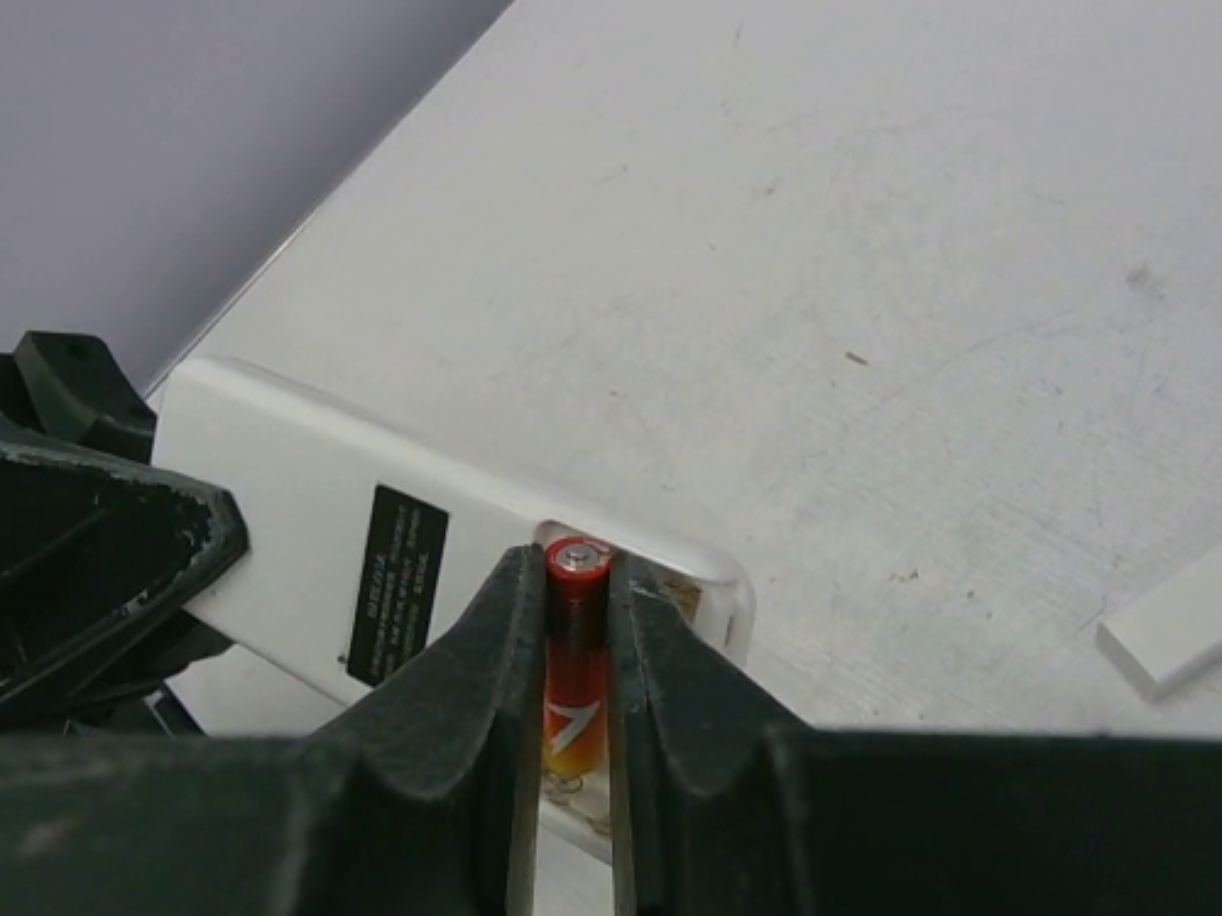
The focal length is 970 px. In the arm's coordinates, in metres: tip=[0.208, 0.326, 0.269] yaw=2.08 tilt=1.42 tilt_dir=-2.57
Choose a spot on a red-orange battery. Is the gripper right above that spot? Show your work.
Red-orange battery: at (576, 559)
Going straight down, the gripper lands at: (575, 578)
Gap right in the image: about 0.003 m
Gap up in the image: about -0.001 m
Image right, in the arm's axes = (cos(yaw), sin(yaw)) = (cos(2.08), sin(2.08)) = (-0.487, 0.873)
Image up, in the arm's axes = (-sin(yaw), cos(yaw)) = (-0.873, -0.487)
Move = gap right * image right + gap up * image up = 0.003 * (-0.487, 0.873) + (-0.001) * (-0.873, -0.487) = (-0.001, 0.003) m
Goal = tip + move = (0.208, 0.326) + (-0.001, 0.003) = (0.207, 0.329) m
Length of the move = sqrt((-0.001)^2 + 0.003^2) = 0.003 m
Lined up (within 0.02 m)? 0.003 < 0.02, so yes
